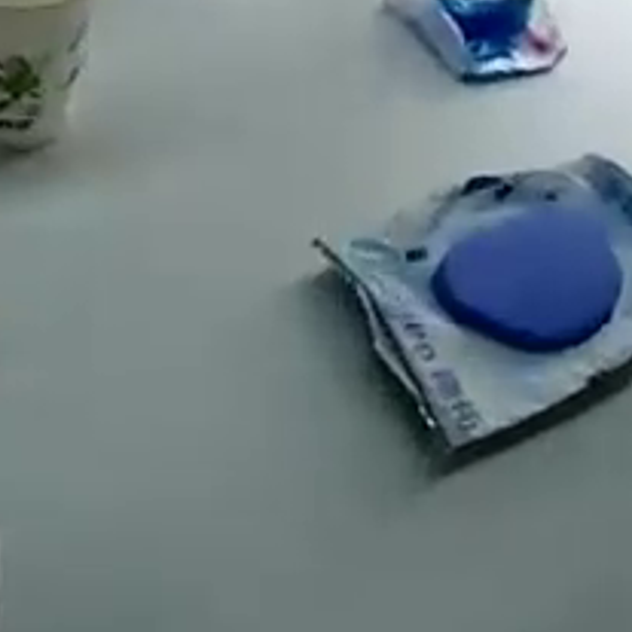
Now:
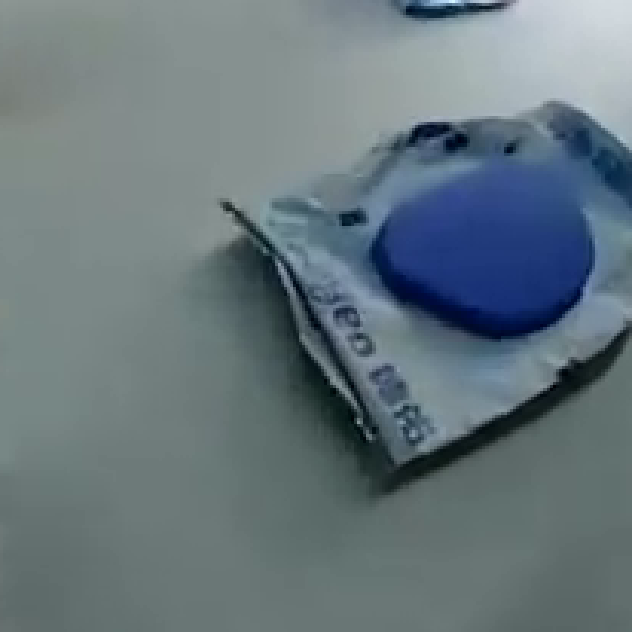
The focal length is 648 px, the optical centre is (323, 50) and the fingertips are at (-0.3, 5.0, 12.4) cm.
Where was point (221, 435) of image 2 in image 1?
[309, 425]
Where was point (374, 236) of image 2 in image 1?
[434, 269]
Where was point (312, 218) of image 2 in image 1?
[385, 254]
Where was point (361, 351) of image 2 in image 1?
[425, 357]
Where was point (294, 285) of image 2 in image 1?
[372, 305]
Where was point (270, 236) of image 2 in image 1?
[352, 267]
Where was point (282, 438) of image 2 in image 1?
[359, 428]
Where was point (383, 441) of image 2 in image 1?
[441, 427]
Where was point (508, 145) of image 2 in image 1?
[548, 193]
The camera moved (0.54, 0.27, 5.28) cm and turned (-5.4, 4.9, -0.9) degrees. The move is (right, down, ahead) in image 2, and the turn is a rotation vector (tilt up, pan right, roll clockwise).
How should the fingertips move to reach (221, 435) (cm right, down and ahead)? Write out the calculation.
In image 1: (309, 425)
Lens distortion: large, but it mostly cancels out here
With the camera's turn undone = (309, 425) rotated by (5.4, -4.9, 0.9) degrees = (250, 349)
Shift in y = 349 - 435 = -86 px
Pixels from centre = 349 - 50 = 299 px
Depth = (focal length * move down - pixels from centre * move ahead) / shift = (648 * 0.27 - 299 * 5.28) / (-86) = (174.96 - 1578.72) / (-86) = -1403.76 / (-86) = 16.3 cm
Right of the camera ~ -3.0 cm
Down from the camera ~ 11.2 cm
Offset = (right, down, depth) - fingertips = (-3.0, 11.2, 16.3) - (-0.3, 5.0, 12.4) = (-2.7, 6.2, 3.9) cm
Between the fingers? no
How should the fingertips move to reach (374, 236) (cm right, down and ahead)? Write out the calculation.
In image 1: (434, 269)
Lens distortion: too large to triangulate
Estimated depth ~ 23.7 cm
Right of the camera ~ 1.9 cm
Down from the camera ~ 7.0 cm
Offset = (right, down, depth) - fingertips = (1.9, 7.0, 23.7) - (-0.3, 5.0, 12.4) = (2.2, 2.0, 11.3) cm
Between the fingers? no
